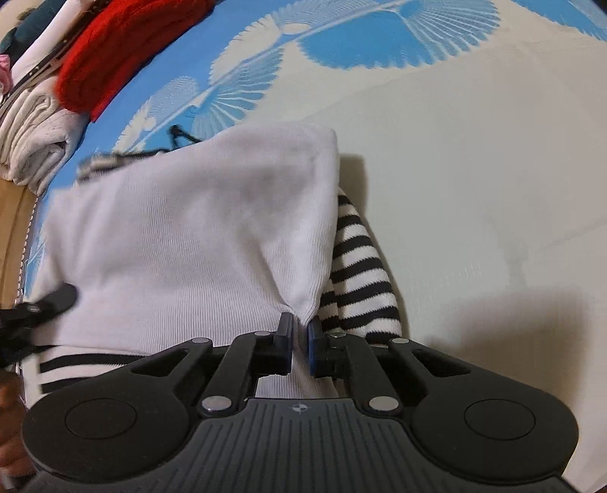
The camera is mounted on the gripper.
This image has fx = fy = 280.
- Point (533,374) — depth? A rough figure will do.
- 11 centimeters
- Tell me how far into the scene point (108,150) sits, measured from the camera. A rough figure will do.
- 50 centimeters
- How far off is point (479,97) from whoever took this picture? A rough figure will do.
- 17 centimeters
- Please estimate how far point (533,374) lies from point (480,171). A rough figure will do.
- 13 centimeters
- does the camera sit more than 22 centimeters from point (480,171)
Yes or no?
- no
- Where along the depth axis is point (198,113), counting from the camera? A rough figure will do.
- 34 centimeters
